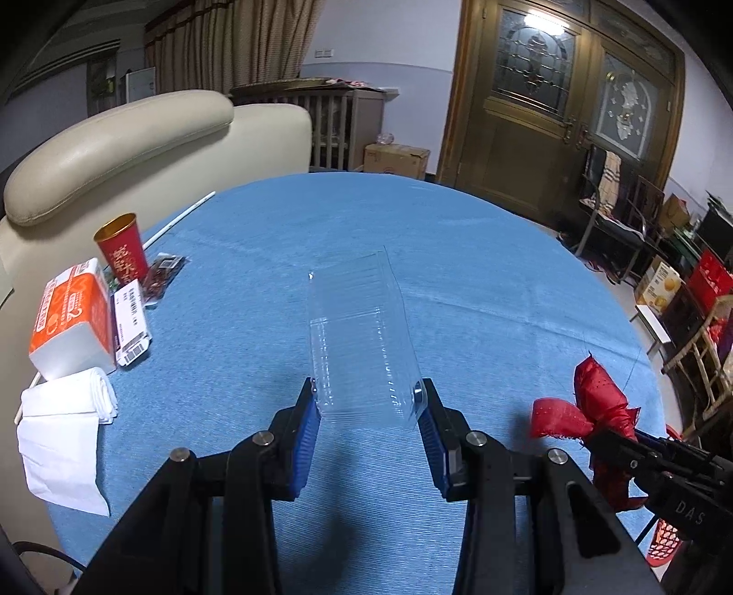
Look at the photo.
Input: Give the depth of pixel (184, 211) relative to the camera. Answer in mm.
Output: 434 millimeters
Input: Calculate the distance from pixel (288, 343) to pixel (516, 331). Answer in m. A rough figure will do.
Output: 0.23 meters
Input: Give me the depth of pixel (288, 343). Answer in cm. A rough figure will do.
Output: 24 centimeters
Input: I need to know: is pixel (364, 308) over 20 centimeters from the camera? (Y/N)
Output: N
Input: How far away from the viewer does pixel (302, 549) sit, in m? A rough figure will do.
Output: 0.12 meters
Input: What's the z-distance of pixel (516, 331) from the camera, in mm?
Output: 272 millimeters
